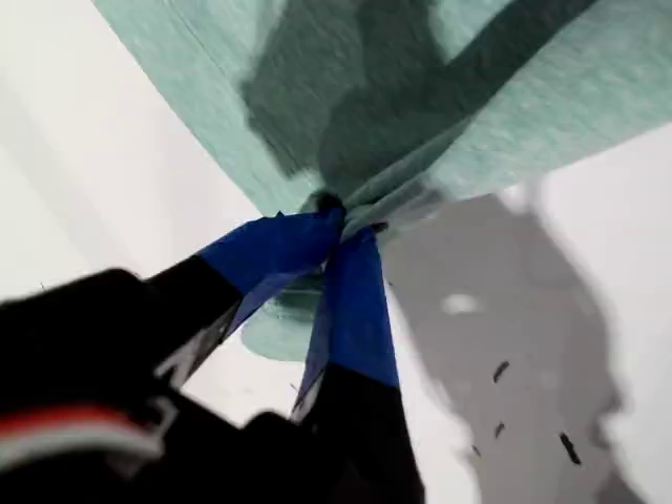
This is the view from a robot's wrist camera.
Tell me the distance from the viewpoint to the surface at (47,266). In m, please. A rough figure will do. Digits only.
0.29
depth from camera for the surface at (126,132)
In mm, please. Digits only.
216
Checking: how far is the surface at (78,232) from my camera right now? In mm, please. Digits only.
260
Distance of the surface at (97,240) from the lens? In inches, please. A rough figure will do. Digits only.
10
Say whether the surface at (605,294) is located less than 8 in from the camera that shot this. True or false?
true
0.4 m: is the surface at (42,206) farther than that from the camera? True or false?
false
